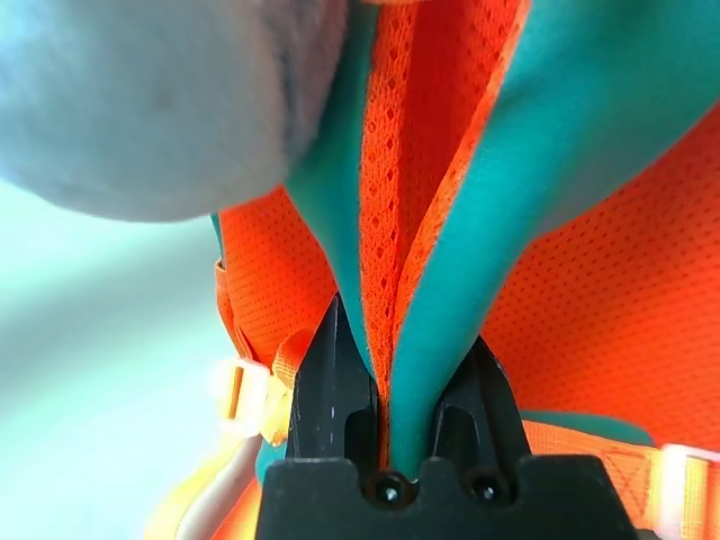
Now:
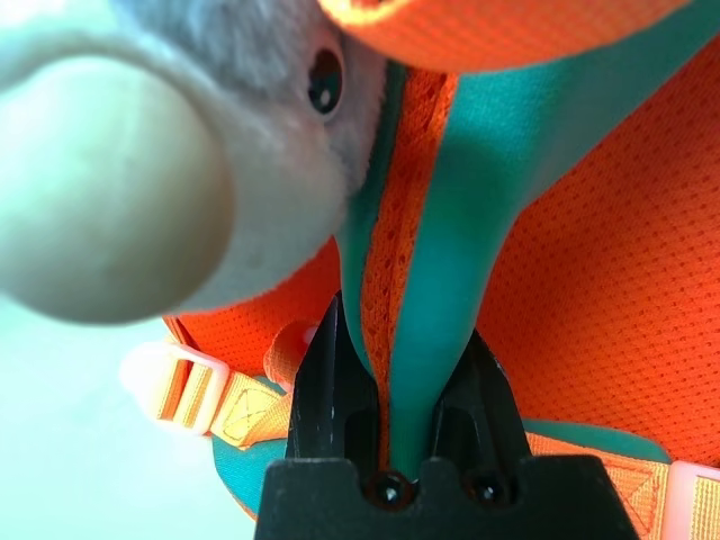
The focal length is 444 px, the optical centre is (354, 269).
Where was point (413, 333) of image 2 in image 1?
moved
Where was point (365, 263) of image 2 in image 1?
moved
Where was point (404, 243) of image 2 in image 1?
moved
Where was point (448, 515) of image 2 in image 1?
on the gripper
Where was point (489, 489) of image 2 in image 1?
on the gripper
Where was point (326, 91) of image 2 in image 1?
moved
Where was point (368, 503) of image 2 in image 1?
on the gripper
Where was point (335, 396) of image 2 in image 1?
on the gripper
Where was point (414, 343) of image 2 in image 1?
moved
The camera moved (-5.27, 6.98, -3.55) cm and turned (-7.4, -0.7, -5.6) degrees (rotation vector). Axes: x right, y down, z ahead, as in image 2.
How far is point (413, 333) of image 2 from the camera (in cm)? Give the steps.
In image 1: it moved, so can't triangulate
Depth by eye: about 7.8 cm
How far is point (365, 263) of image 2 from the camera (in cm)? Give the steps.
In image 1: it moved, so can't triangulate
Depth by eye: about 7.5 cm
